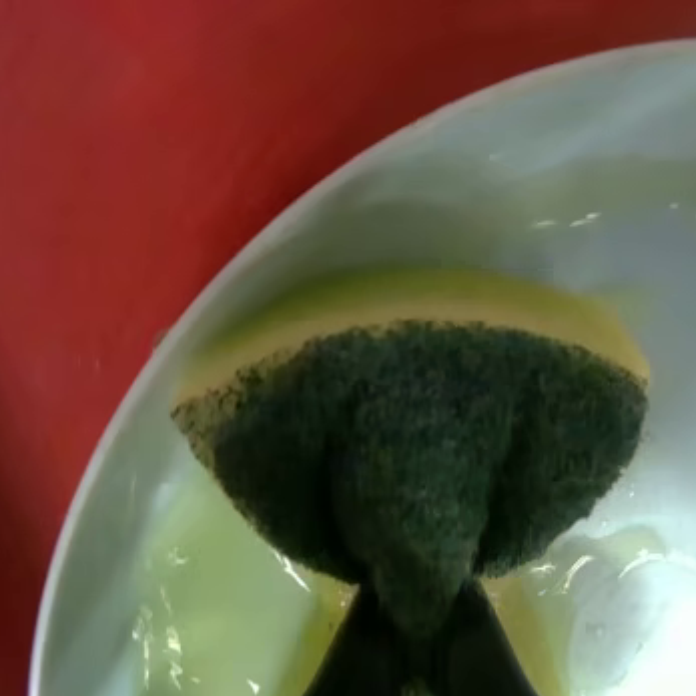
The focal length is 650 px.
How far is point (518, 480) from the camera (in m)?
0.082
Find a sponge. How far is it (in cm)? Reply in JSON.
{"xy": [410, 418], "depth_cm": 7.7}
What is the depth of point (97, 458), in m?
0.094
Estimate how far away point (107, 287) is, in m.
0.090
